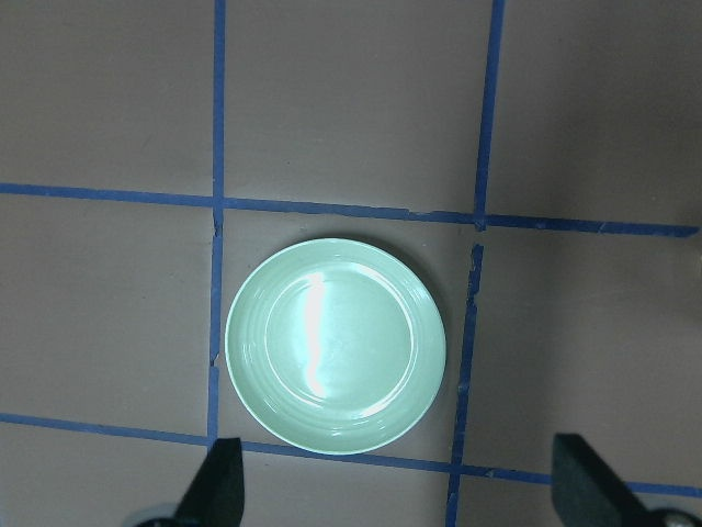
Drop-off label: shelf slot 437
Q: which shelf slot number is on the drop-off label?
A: slot 437
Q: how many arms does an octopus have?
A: An octopus has eight arms.
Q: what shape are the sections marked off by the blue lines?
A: roughly rectangular
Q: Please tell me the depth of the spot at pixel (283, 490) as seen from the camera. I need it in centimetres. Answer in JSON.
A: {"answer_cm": 51.6}
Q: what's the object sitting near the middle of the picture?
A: a pale green plate
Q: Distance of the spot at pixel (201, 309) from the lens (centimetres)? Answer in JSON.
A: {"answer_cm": 49.6}
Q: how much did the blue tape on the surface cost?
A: can't tell from the photo
